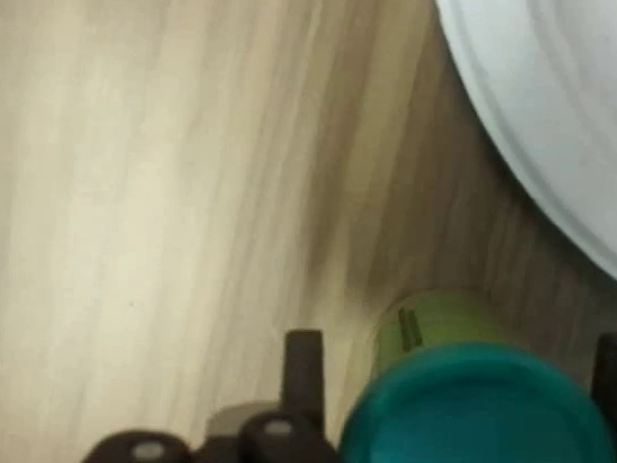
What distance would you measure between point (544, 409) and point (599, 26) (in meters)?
0.080

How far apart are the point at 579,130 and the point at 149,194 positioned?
0.313ft

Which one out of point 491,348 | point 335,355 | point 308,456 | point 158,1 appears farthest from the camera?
point 335,355

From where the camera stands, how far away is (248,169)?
19.0cm

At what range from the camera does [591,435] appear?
0.146m

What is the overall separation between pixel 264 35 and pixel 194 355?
7.8cm

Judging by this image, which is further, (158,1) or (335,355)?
(335,355)

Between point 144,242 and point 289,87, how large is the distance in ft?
0.164

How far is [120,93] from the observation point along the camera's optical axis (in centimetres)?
18.7

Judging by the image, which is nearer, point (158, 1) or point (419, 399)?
point (419, 399)

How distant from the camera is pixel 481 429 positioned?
0.151m

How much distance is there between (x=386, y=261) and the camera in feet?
0.637

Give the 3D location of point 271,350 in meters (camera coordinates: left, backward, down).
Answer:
(0.009, -0.202, 0.029)

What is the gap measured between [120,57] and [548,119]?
93mm

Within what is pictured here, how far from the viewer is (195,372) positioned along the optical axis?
205mm

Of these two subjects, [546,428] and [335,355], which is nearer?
[546,428]

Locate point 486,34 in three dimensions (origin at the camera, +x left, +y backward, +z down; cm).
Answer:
(-3.4, -15.8, -3.7)

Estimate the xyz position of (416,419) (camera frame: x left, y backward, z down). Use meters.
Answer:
(-0.020, -0.150, 0.034)

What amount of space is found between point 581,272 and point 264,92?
0.084 m

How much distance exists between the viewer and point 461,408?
150 mm

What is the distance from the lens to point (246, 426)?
0.123 m

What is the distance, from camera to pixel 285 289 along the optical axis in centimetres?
19.7

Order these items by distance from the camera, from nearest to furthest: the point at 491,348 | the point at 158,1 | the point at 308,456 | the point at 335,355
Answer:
the point at 308,456, the point at 491,348, the point at 158,1, the point at 335,355
